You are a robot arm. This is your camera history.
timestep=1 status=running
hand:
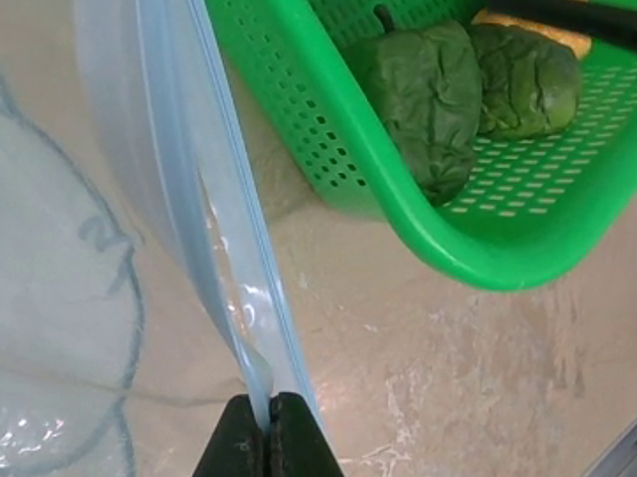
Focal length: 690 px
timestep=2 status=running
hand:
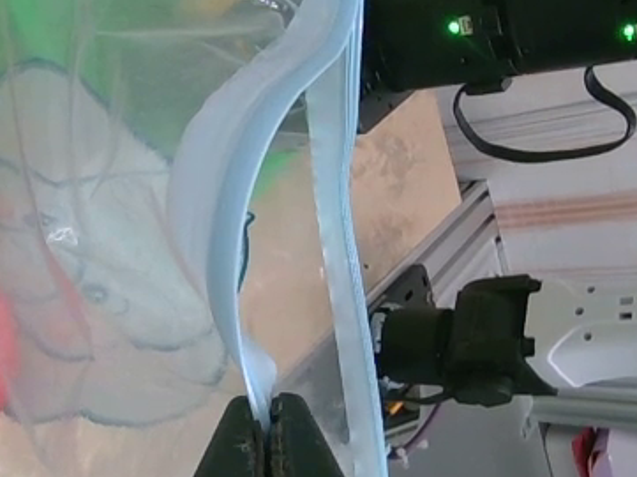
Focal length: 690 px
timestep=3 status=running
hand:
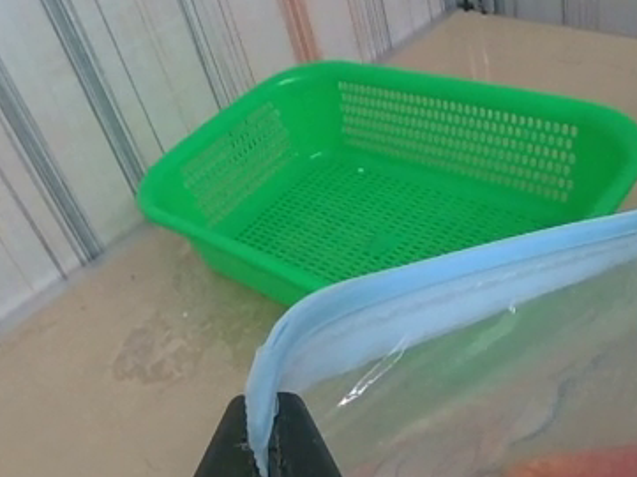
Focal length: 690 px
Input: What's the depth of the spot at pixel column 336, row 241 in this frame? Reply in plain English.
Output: The picture puts the spot at pixel column 336, row 241 at a depth of 63.8cm.
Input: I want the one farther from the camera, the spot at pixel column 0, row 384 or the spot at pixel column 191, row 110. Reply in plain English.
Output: In this photo, of the spot at pixel column 0, row 384 and the spot at pixel column 191, row 110, the more distant one is the spot at pixel column 191, row 110.
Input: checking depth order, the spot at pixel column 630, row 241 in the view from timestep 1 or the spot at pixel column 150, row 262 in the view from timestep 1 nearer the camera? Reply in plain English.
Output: Of the two, the spot at pixel column 630, row 241 in the view from timestep 1 and the spot at pixel column 150, row 262 in the view from timestep 1, the one nearest the camera is the spot at pixel column 150, row 262 in the view from timestep 1.
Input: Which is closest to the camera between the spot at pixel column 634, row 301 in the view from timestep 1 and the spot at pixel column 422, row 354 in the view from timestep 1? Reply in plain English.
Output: Comparing the spot at pixel column 634, row 301 in the view from timestep 1 and the spot at pixel column 422, row 354 in the view from timestep 1, the smaller distance from the camera belongs to the spot at pixel column 422, row 354 in the view from timestep 1.
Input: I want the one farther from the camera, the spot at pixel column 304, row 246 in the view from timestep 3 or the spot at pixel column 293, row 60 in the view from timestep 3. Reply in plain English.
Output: Comparing the spot at pixel column 293, row 60 in the view from timestep 3 and the spot at pixel column 304, row 246 in the view from timestep 3, the more distant object is the spot at pixel column 293, row 60 in the view from timestep 3.
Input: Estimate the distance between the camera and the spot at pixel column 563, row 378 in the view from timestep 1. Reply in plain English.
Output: Judging by eye, the spot at pixel column 563, row 378 in the view from timestep 1 is 40.8cm from the camera.
